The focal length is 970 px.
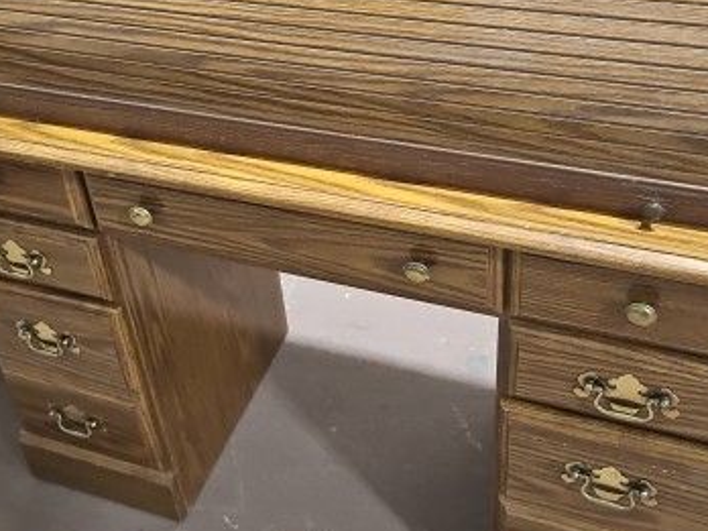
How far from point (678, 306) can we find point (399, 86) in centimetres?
41

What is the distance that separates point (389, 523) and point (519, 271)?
0.87m

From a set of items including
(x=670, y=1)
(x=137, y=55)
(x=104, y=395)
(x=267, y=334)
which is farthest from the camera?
(x=267, y=334)

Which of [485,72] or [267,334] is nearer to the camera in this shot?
[485,72]

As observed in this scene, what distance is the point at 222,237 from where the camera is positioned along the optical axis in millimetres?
1346

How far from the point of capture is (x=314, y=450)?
2047 millimetres

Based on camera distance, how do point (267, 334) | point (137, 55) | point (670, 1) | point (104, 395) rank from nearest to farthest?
point (670, 1) → point (137, 55) → point (104, 395) → point (267, 334)

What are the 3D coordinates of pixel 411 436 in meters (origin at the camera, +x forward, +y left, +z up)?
(2.07, -0.12, -0.36)

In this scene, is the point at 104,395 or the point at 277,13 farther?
the point at 104,395

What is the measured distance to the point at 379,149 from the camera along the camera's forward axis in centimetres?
118

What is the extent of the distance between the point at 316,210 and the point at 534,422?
446mm

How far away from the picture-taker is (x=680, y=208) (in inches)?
42.8

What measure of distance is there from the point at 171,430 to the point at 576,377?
0.85 m

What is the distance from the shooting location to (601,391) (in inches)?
50.3

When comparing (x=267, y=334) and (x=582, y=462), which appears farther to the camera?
(x=267, y=334)

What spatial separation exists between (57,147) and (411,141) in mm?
502

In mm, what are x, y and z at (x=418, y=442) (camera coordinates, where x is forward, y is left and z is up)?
(2054, -132, -366)

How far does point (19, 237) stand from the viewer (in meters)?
1.51

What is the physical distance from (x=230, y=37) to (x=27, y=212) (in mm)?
494

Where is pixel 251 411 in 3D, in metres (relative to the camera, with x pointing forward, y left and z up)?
(2.14, 0.23, -0.32)

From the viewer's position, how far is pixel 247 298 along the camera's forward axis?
2.09 m

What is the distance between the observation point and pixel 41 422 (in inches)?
74.5

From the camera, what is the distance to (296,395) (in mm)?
2176
